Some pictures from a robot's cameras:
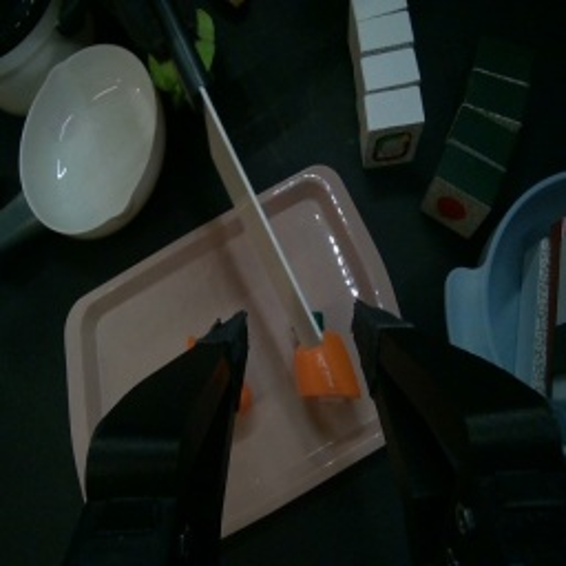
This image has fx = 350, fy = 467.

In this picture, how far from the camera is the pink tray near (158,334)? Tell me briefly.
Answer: 24.8 centimeters from the camera.
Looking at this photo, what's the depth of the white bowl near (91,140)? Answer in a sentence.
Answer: It's roughly 28.1 centimeters from the lens.
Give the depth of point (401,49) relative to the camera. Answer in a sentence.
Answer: It's about 23.5 centimeters away.
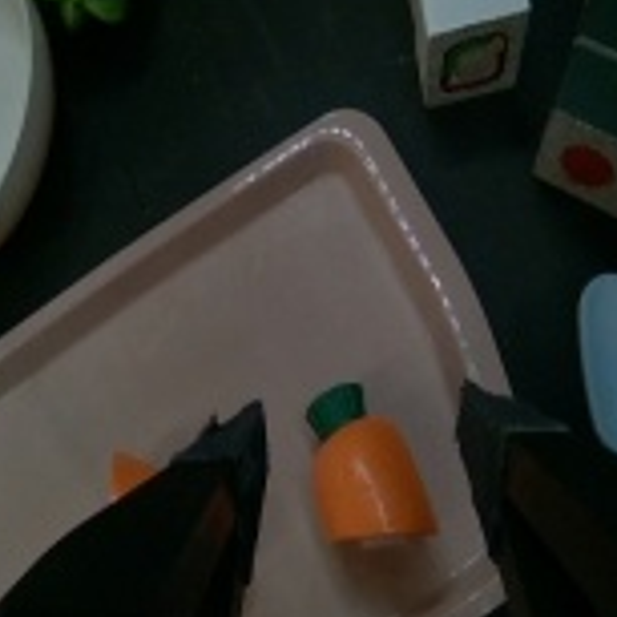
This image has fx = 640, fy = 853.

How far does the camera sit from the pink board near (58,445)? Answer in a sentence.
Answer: It's 24.4 centimeters away.
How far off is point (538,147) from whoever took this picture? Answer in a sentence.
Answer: It's roughly 24.7 centimeters from the lens.
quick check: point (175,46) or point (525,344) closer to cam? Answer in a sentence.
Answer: It's point (525,344).
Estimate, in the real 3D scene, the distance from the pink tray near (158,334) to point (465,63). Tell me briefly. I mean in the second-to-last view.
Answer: 28.4 centimeters
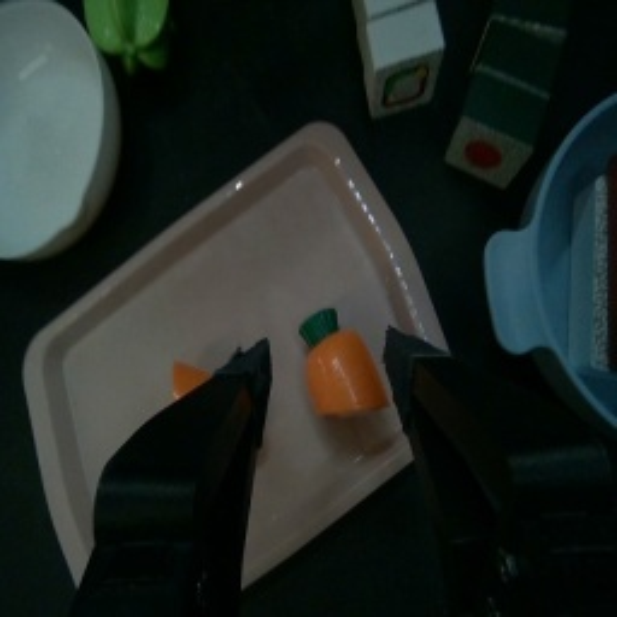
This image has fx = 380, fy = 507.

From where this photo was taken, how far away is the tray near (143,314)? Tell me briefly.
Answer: Estimated at 22.5 centimeters.
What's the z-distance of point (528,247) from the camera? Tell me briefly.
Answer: 15.7 centimeters from the camera.
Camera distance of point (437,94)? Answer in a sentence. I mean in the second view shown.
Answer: Its depth is about 25.1 centimeters.
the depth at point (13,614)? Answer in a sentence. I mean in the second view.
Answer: That's 7.4 centimeters.
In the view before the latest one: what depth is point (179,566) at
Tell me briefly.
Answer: 8.4 centimeters from the camera.
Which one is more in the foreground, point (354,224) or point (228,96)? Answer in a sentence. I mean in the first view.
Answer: Pretty sure it's point (354,224).
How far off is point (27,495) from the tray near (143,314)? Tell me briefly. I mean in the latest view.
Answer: Around 10.2 centimeters.
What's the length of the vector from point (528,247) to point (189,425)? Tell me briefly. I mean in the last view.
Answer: Estimated: 14.4 centimeters.
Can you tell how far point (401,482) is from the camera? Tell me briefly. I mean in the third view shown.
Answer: About 19.8 centimeters.
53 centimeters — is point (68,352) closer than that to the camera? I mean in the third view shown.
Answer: yes
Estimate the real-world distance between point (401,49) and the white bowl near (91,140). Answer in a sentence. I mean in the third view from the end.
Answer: I'd say 24.4 centimeters.
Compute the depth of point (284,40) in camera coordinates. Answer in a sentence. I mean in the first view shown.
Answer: The depth is 29.9 centimeters.
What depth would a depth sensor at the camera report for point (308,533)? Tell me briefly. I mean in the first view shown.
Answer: Around 20.9 centimeters.
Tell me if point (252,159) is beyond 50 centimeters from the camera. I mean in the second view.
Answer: no
